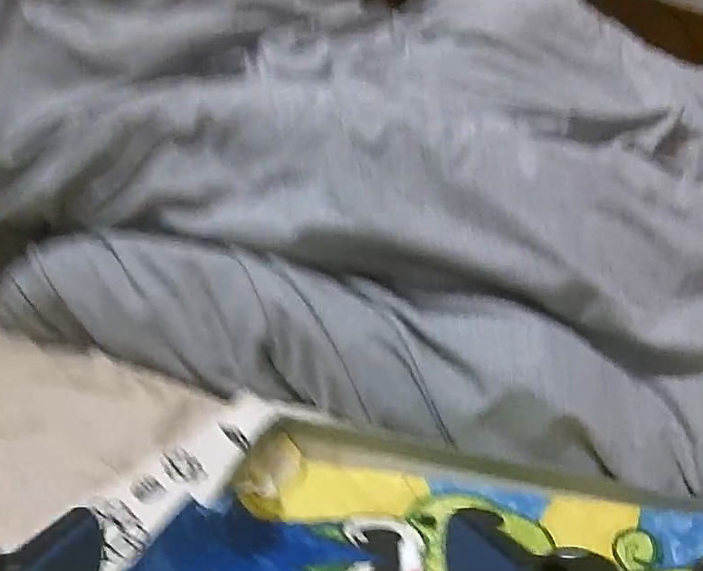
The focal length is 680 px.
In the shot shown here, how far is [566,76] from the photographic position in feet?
2.080

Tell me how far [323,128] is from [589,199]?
8.64 inches

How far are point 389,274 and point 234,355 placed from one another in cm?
13.7

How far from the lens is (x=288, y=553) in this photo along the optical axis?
36.4 centimetres

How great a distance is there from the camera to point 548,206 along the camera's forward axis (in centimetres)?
49.6

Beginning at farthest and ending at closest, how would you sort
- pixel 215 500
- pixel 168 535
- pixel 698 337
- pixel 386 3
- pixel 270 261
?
1. pixel 386 3
2. pixel 270 261
3. pixel 698 337
4. pixel 215 500
5. pixel 168 535

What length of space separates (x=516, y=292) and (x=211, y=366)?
0.245 m

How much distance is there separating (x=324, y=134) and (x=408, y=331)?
0.176 meters

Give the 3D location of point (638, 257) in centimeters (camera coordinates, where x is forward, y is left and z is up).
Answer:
(48.9, -22.1, 2.5)

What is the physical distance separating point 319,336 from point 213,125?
8.50 inches

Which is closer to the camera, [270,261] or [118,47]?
[270,261]

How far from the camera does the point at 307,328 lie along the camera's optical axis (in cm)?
50.6

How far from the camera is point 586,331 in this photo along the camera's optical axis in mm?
477

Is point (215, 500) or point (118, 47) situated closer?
point (215, 500)

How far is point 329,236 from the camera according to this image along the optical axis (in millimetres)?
523

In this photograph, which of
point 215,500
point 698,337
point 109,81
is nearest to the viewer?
point 215,500

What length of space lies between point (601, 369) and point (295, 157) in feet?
0.955

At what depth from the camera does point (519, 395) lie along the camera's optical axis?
0.442 metres

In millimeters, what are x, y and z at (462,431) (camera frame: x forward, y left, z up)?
(453, -77, -98)

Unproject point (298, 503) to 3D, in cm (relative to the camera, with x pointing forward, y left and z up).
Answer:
(41.5, 3.3, -13.8)

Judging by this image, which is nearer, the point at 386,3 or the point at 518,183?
the point at 518,183

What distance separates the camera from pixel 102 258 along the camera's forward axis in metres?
0.572

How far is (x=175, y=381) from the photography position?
0.541m
